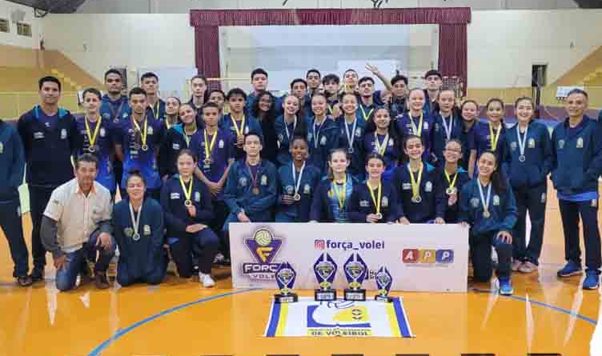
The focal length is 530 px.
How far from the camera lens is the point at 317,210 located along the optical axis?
4.90 m

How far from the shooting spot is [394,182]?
4.97 meters

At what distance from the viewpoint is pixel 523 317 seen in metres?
4.05

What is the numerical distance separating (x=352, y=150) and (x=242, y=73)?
17095 mm

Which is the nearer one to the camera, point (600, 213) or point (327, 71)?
point (600, 213)

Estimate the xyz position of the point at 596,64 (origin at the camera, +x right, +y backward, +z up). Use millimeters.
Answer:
(12401, -22083, 4764)

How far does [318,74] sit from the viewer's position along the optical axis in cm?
687

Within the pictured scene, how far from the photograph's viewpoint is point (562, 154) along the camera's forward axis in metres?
4.78

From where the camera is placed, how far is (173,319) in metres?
4.09

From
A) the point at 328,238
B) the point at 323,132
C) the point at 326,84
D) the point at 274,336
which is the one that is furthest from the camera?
the point at 326,84

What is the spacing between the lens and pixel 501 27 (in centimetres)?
2166

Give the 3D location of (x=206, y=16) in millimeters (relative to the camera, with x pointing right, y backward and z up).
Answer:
(-3755, -21036, 6404)

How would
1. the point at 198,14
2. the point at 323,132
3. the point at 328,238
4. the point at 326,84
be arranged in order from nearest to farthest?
the point at 328,238, the point at 323,132, the point at 326,84, the point at 198,14

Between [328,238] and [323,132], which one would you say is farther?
[323,132]

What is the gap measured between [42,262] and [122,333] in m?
1.71

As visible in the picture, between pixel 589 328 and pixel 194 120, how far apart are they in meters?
4.00

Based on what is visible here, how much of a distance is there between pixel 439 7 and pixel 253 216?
1852 cm

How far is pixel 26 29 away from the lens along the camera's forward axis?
2147 cm

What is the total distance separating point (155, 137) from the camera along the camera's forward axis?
18.1 feet

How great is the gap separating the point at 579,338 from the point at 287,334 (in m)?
2.04

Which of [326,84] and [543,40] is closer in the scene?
[326,84]

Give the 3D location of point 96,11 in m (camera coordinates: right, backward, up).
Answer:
(-8.79, -22.89, 7.16)

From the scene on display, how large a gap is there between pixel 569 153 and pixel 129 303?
4060 millimetres
